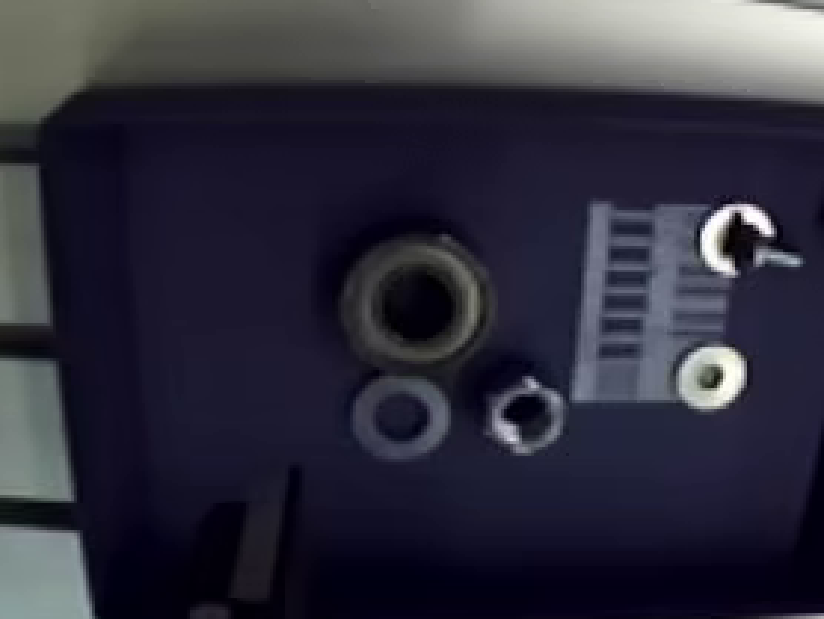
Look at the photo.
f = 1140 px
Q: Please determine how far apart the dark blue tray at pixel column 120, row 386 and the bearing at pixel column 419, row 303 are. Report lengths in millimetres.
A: Best guess: 72 mm.
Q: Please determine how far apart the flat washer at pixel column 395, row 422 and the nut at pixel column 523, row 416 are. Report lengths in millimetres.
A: Best guess: 31 mm.
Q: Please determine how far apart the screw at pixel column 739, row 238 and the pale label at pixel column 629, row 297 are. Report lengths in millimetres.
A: Best guess: 29 mm.
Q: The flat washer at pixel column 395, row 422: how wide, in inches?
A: 0.9 in, roughly.
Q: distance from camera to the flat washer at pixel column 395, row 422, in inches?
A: The camera is 10.7 in from the flat washer at pixel column 395, row 422.
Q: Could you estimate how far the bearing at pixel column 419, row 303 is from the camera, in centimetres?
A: Maybe 25.8 cm.
